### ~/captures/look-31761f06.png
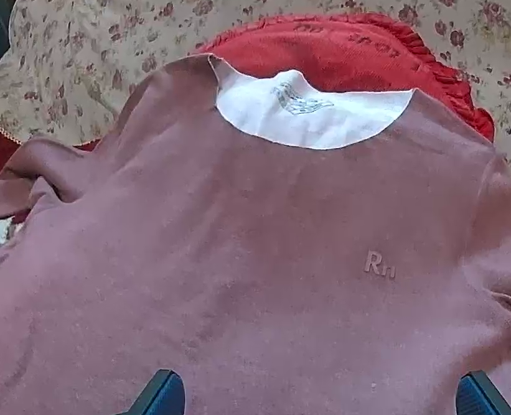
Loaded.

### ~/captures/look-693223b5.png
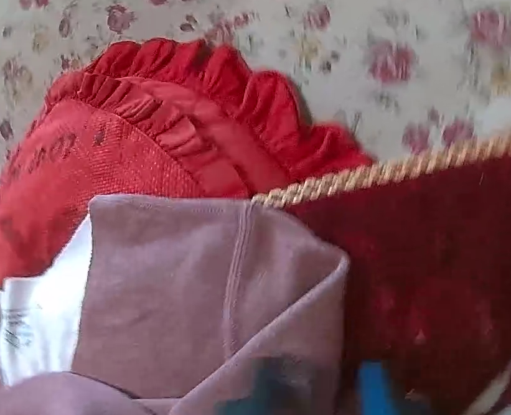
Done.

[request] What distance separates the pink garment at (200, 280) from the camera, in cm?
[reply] 15.0 cm
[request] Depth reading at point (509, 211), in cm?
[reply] 15.1 cm
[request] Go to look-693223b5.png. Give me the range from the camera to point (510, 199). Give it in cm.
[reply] 15.3 cm
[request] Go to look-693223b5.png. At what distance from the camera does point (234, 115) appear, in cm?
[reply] 21.5 cm
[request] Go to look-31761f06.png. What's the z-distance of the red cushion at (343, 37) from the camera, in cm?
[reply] 34.9 cm
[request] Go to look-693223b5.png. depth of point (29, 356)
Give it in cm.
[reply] 19.5 cm
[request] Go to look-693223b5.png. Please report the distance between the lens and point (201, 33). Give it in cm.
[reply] 26.6 cm
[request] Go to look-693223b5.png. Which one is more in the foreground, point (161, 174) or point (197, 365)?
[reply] point (197, 365)
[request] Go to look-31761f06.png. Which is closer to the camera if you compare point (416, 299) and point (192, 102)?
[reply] point (416, 299)
